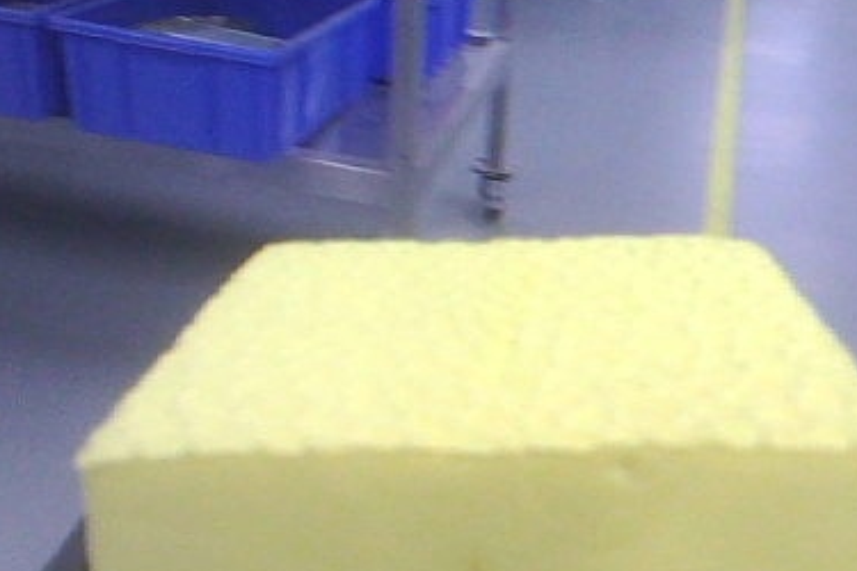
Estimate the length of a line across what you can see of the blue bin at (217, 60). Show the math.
Actual span ≈ 49.1 cm
Edge pixels: (62, 41), (366, 79)
Span in the image = sqrt((366 - 62)^2 + (79 - 41)^2) = 306 px
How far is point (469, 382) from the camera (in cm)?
8.0
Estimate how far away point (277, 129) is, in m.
1.620
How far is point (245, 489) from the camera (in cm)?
7.4
